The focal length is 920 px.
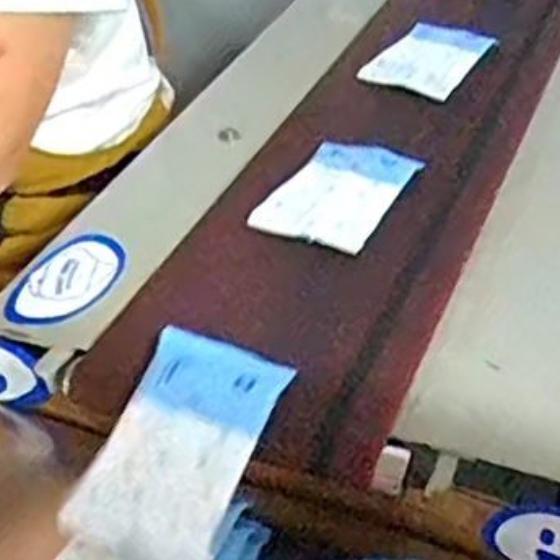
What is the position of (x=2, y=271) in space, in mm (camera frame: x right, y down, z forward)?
(-240, -7, 812)

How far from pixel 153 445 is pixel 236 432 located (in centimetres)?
4.9

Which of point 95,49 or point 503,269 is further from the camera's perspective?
point 503,269

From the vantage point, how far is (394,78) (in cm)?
83.1

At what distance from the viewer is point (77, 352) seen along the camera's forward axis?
0.599 meters

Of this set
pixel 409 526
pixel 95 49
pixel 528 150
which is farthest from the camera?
pixel 528 150

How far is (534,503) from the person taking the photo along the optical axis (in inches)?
20.34

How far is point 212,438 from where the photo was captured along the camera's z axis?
522 mm

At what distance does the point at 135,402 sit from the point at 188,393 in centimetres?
3.1

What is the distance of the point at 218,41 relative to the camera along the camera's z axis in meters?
1.625

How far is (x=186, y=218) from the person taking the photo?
27.28 inches

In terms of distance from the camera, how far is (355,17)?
106.3cm

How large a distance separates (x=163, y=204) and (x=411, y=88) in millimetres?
259

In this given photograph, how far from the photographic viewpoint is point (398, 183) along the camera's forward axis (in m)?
0.707

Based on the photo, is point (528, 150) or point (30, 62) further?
point (528, 150)

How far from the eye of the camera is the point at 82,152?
808 millimetres

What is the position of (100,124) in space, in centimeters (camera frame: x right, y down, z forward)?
(-15.7, -13.5, 81.9)

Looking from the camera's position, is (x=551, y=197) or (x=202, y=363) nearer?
(x=202, y=363)

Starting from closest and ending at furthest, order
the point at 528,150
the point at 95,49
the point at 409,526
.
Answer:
the point at 409,526
the point at 95,49
the point at 528,150

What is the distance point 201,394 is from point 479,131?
42.2cm

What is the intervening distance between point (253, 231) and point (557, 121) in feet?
1.218

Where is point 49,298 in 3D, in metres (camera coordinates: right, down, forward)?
(-0.156, 0.013, 0.636)

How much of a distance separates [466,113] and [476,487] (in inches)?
16.09
